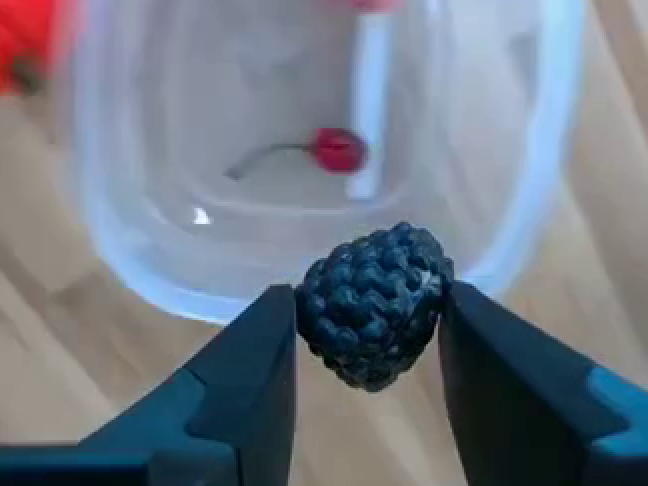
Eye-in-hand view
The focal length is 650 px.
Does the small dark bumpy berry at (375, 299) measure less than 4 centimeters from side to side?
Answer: yes
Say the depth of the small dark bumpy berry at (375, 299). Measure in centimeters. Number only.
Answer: 10.1
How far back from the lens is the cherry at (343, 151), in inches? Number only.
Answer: 10.3
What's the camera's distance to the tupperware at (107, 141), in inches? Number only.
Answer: 9.7
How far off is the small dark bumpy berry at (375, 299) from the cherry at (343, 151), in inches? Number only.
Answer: 6.5
